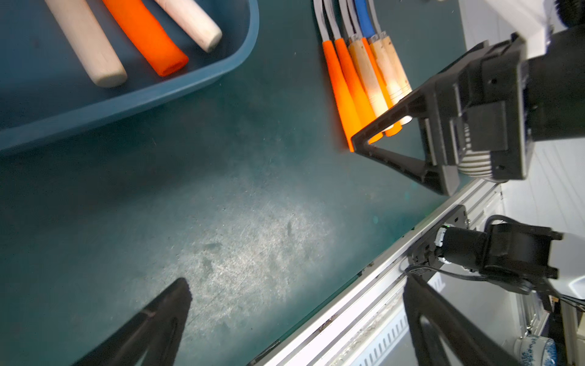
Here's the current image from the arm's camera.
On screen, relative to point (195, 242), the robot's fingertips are lower.
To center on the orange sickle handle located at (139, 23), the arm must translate left.
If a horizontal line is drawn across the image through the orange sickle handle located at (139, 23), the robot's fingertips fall below it.
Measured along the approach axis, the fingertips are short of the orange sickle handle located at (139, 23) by 14.5 cm.
